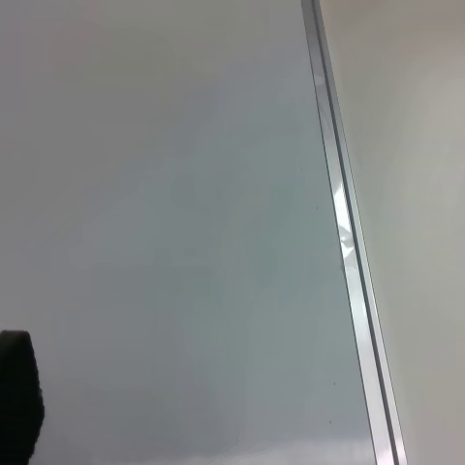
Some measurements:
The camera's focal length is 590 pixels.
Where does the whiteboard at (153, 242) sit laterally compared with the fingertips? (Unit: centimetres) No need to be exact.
Left: 8 centimetres.
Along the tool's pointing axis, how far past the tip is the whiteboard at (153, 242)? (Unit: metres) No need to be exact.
0.29 metres.
